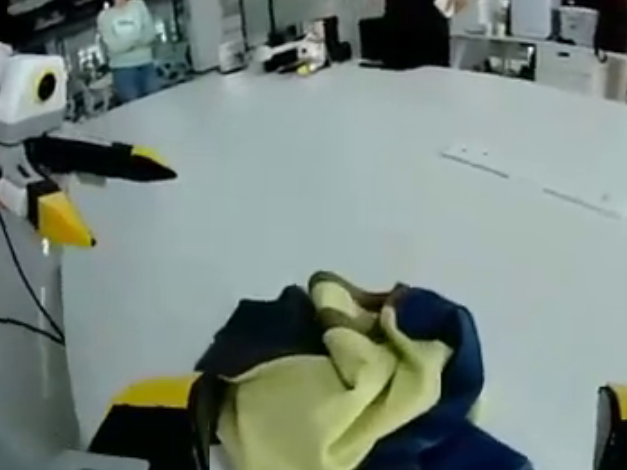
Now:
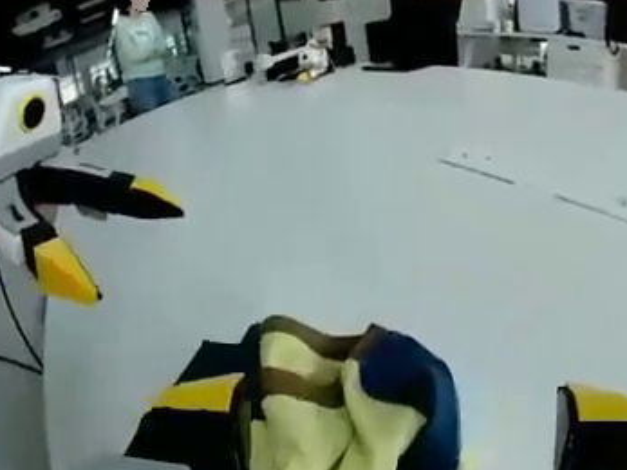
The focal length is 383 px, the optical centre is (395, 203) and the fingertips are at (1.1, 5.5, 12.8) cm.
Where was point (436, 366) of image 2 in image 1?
[461, 309]
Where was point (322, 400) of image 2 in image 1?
[370, 336]
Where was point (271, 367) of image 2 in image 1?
[329, 307]
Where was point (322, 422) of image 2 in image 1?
[375, 349]
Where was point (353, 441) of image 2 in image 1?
[401, 363]
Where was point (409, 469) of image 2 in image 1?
[445, 385]
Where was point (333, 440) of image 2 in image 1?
[386, 362]
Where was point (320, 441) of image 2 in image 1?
[378, 361]
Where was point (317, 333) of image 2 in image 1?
[354, 288]
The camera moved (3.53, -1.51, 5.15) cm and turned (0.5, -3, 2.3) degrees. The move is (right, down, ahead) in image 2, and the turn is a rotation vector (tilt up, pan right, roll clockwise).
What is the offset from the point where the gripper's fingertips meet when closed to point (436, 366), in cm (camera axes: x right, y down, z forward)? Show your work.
Match in image 1: (461, 309)
Lens distortion: too large to triangulate
Depth ≈ 18.3 cm
Right of the camera ≈ 2.1 cm
Down from the camera ≈ 8.3 cm
From the fingertips = (right, down, depth) − fingertips = (2.1, 8.3, 18.3) − (1.1, 5.5, 12.8) = (1.0, 2.8, 5.5) cm
Would the fingertips close on that exact spot? no
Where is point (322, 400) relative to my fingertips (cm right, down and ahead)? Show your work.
Match in image 1: (370, 336)
Lens distortion: too large to triangulate
Depth ≈ 16.6 cm
Right of the camera ≈ -3.6 cm
Down from the camera ≈ 9.5 cm
From the fingertips = (right, down, depth) − fingertips = (-3.6, 9.5, 16.6) − (1.1, 5.5, 12.8) = (-4.7, 4.0, 3.8) cm
Would the fingertips close on that exact spot? no
